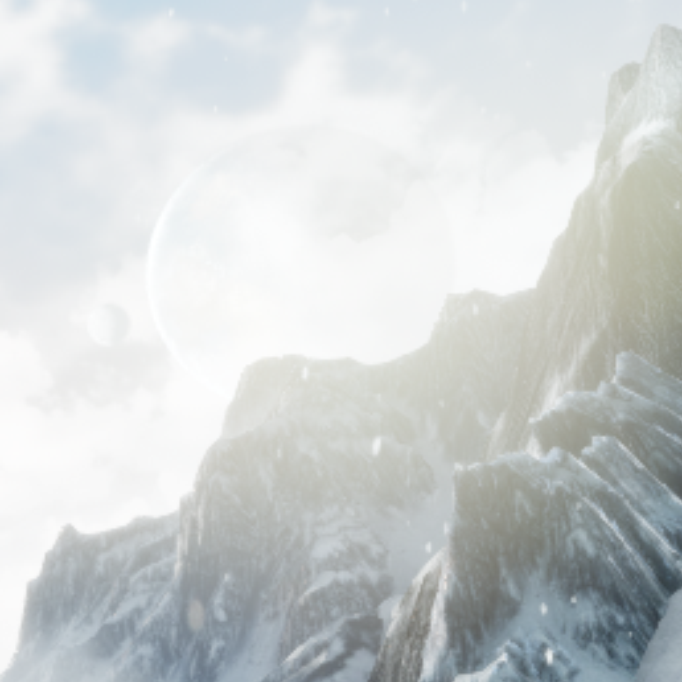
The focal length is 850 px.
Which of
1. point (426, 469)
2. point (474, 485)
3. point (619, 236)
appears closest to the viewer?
point (474, 485)

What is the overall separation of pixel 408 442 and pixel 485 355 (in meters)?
10.6

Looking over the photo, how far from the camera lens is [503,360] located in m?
76.5

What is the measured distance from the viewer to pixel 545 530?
25.3 metres

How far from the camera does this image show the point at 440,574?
2755 centimetres

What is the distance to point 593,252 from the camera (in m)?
44.9

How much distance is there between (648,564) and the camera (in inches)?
946

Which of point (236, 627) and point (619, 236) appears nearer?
point (619, 236)

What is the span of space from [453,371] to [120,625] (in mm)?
37512

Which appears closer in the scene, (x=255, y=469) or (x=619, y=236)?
(x=619, y=236)

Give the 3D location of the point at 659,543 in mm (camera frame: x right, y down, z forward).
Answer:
(8911, 5605, 24753)

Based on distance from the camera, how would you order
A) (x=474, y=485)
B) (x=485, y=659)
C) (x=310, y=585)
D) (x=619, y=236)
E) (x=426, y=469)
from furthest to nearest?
1. (x=426, y=469)
2. (x=310, y=585)
3. (x=619, y=236)
4. (x=474, y=485)
5. (x=485, y=659)

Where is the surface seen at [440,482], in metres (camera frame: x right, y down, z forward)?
(7.91, 11.31, 70.49)

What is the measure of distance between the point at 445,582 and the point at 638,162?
98.5ft

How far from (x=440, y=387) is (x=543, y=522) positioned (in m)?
54.6

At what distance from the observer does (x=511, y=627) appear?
23397 millimetres

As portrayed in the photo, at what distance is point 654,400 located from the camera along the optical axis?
34.5m

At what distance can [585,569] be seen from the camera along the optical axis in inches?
920

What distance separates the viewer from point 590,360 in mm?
39766

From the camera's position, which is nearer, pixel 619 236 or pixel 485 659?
pixel 485 659

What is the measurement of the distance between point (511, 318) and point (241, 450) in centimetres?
2720

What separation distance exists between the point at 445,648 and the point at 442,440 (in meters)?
52.5

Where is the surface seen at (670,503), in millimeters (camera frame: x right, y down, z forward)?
(10400, 5070, 27866)
